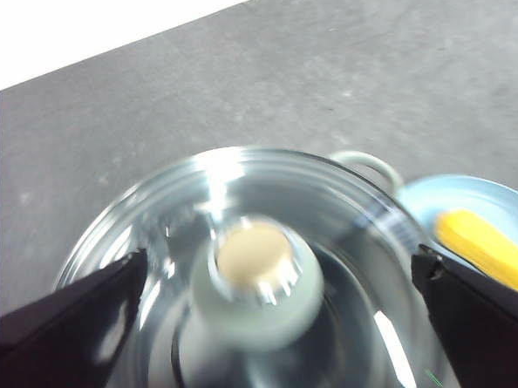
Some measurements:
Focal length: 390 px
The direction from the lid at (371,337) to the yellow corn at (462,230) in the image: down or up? up
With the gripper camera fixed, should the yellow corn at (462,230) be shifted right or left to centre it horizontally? left
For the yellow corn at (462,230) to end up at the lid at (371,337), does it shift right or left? left
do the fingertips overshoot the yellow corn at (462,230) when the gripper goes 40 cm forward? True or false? true
